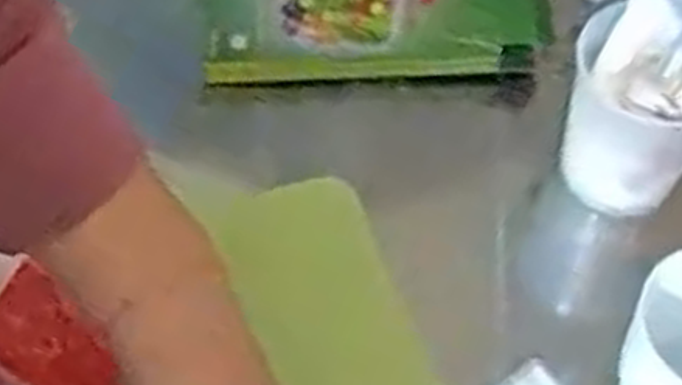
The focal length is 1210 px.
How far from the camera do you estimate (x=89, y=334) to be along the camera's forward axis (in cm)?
53.8

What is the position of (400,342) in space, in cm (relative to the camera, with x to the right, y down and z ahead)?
(2.9, 7.5, 61.6)

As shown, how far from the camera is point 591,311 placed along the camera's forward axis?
28.32 inches

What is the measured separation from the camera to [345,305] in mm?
626

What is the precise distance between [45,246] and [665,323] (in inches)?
12.28

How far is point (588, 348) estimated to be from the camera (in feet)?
2.354

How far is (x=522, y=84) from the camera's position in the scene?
0.703m

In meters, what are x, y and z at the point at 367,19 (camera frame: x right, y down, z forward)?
(0.015, -0.100, 0.699)

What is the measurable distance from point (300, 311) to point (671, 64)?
0.722 feet

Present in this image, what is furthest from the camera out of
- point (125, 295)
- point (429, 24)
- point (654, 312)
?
point (429, 24)

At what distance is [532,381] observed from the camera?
1.867ft

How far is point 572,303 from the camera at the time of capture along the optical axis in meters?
0.721

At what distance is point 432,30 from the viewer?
0.694m

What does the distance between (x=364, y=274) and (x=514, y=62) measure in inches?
6.33

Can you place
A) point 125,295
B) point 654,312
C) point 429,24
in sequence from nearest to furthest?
point 125,295 → point 654,312 → point 429,24

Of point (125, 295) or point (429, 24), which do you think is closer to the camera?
point (125, 295)

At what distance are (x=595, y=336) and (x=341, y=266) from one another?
17.6cm

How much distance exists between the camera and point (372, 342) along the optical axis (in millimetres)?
618

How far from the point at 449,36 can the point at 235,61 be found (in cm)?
12.4

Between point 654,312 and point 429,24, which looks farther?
point 429,24

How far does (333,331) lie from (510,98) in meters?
0.183

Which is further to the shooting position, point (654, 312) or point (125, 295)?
point (654, 312)

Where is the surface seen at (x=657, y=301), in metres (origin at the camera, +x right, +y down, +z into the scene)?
(0.146, 0.050, 0.571)
